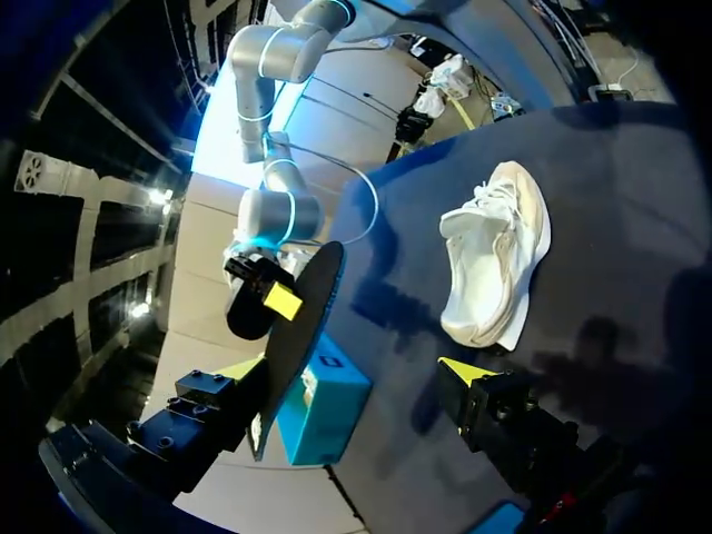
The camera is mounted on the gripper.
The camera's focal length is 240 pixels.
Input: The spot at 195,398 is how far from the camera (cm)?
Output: That's 5.8 cm.
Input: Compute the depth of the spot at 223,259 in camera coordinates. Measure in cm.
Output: About 215.3 cm from the camera.
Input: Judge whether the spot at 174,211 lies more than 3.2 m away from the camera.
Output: Yes
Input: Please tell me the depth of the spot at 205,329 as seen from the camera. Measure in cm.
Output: 236.9 cm or so.
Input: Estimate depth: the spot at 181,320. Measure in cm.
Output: Its depth is about 222.0 cm.
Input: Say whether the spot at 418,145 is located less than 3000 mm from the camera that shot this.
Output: Yes
